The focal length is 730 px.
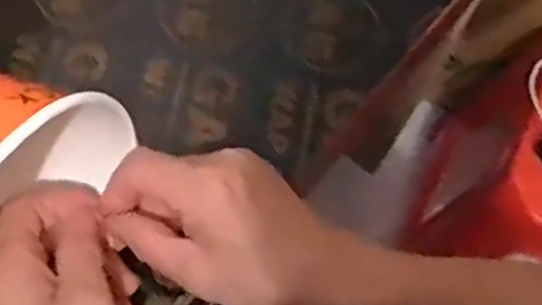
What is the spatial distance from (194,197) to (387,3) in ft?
0.71

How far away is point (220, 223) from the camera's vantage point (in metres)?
0.34

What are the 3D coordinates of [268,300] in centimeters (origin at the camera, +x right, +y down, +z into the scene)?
(-0.2, 7.1, 35.5)

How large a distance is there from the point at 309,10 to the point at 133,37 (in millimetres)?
115

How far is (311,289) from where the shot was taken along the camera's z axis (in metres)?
0.35

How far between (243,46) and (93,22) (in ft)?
0.32

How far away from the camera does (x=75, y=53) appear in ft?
1.49

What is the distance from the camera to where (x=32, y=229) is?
1.123 feet

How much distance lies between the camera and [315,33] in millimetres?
470

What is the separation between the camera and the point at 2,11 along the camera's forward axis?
0.46m

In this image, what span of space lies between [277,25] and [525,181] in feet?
1.49

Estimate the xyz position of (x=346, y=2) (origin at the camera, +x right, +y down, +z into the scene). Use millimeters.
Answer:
(49, -98, 477)

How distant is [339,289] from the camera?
357 millimetres

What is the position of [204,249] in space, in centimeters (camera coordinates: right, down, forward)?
(-3.2, 4.7, 35.1)

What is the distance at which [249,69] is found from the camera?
45.6 centimetres

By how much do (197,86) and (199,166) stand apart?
0.381 ft

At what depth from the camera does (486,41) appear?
1.02m

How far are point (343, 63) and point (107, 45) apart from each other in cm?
15.2
